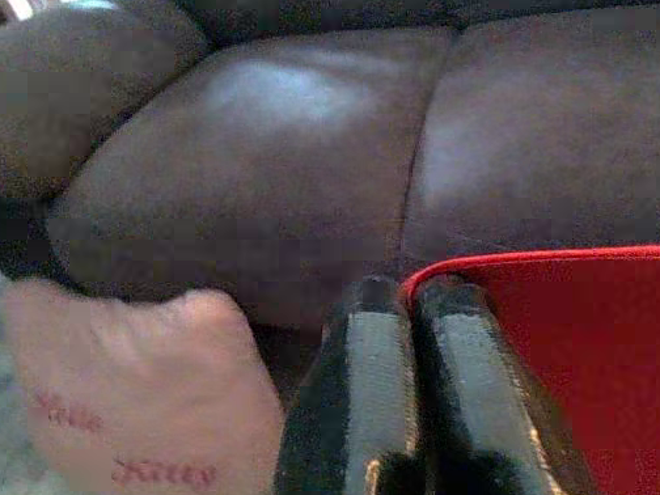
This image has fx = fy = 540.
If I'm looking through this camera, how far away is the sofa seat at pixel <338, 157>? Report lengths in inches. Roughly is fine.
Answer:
The camera is 24 in from the sofa seat at pixel <338, 157>.
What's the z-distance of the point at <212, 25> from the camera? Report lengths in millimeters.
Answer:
961 mm from the camera.
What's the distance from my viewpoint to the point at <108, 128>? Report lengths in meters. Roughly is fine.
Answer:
Looks like 0.83 m.
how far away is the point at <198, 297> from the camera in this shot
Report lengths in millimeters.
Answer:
I'd estimate 653 mm.
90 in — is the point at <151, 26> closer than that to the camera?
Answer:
yes
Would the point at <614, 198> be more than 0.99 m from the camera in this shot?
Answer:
no
